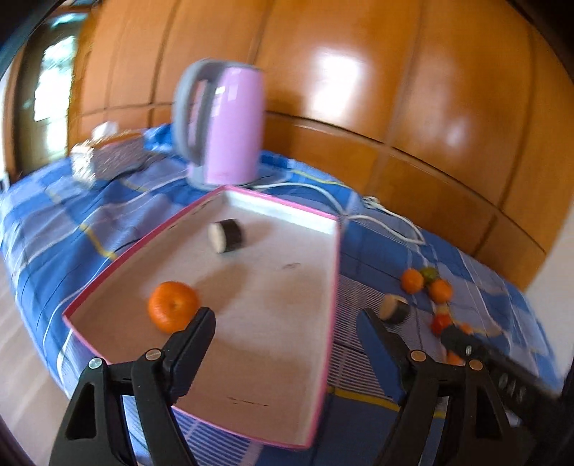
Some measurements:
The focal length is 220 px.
How much depth separates the spot at pixel (259,279) from the spot at pixel (399,285)?
Answer: My estimate is 6.1 cm.
Estimate how far from the lens the spot at pixel (400,269) is.
Answer: Roughly 32.0 cm.
I'd like the distance from the camera to the spot at pixel (339,318).
Answer: Approximately 20.9 cm.
Tell me the distance between the camera and the spot at pixel (261,63).
Answer: Estimated at 41.8 cm.
